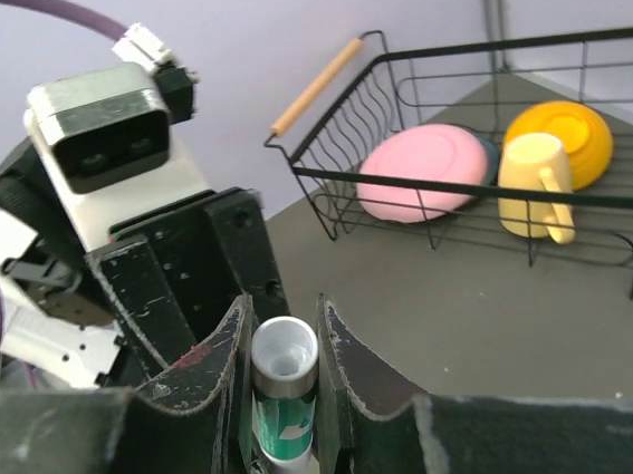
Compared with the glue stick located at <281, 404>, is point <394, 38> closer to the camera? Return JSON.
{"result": false}
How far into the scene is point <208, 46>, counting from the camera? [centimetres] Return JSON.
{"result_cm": 63.5}
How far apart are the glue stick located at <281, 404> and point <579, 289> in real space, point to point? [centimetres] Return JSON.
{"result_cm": 49.2}
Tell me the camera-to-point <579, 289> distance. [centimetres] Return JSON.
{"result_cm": 50.1}
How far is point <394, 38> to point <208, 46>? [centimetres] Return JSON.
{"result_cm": 31.6}
